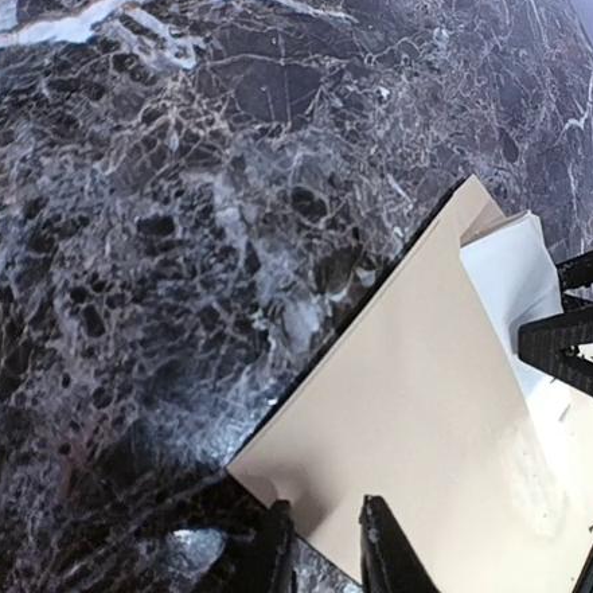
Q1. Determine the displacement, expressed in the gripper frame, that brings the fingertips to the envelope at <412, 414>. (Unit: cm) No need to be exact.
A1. 2 cm right, 0 cm up and 3 cm forward in the hand's frame.

